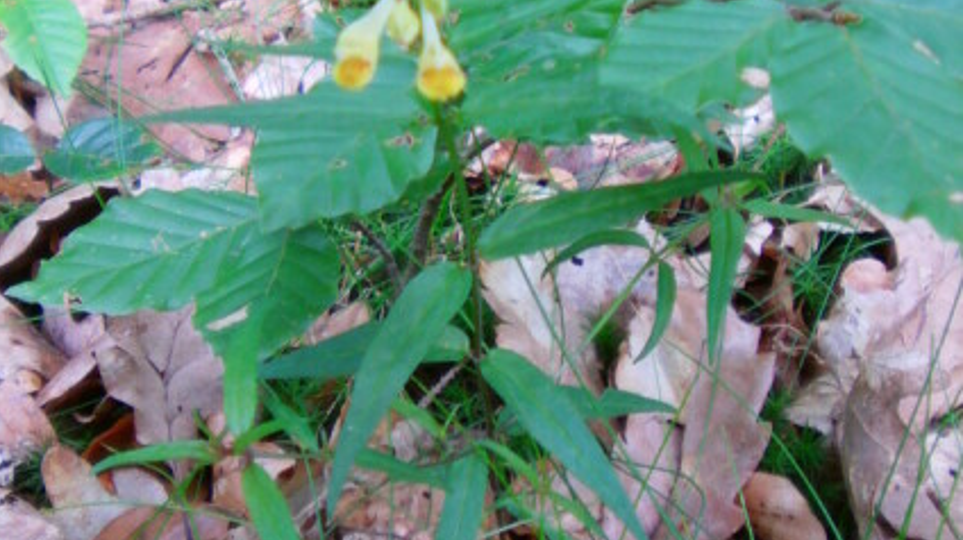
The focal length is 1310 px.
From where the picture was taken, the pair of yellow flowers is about 20.8 cm away.
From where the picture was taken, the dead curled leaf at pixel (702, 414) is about 33.8 cm away.
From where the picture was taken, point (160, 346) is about 37.0 cm away.
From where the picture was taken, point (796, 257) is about 37.1 cm away.
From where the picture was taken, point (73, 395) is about 37.8 cm away.
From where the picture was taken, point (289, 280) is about 28.2 cm away.
